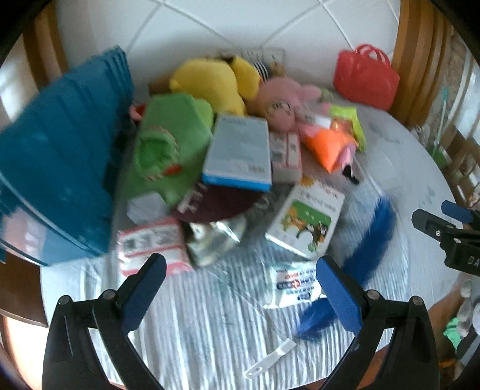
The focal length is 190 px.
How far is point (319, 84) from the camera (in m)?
0.66
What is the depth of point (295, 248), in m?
0.28
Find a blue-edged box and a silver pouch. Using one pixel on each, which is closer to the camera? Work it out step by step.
Blue-edged box: pixel (240, 153), depth ≈ 28.2 cm
Silver pouch: pixel (213, 240), depth ≈ 25.1 cm
Compare the depths: 25.1 < 28.2
Closer: silver pouch
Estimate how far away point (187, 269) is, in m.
0.26
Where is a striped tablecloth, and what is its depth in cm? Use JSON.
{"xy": [195, 324], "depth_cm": 22.8}
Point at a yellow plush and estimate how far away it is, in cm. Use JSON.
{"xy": [210, 84], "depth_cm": 27.1}
